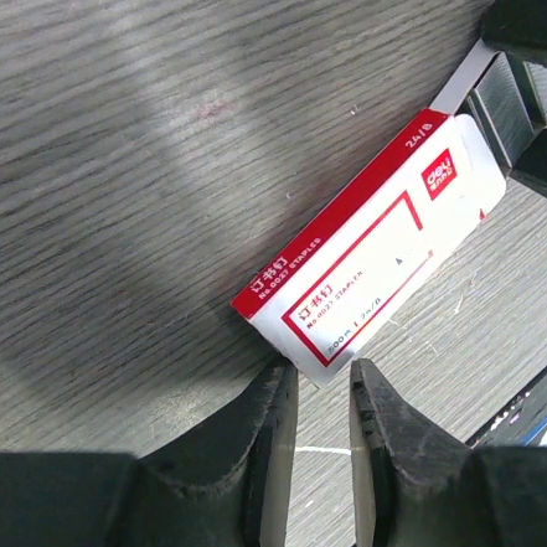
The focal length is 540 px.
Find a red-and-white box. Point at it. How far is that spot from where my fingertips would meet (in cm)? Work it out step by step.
Where the fingertips would meet: pixel (316, 365), depth ~ 14.9 cm
Red-and-white box: pixel (324, 297), depth ~ 12.8 cm
Forward = object depth - fingertip depth = 12.8 - 14.9 = -2.1 cm
Right of the fingertips ~ 0.2 cm
Down from the fingertips ~ -1.9 cm
Straight-line distance = sqrt(forward**2 + right**2 + down**2) = sqrt((-2.1)**2 + 0.2**2 + (-1.9)**2) = 2.8 cm
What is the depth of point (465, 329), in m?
0.216
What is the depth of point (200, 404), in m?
0.136
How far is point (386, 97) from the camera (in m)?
0.124
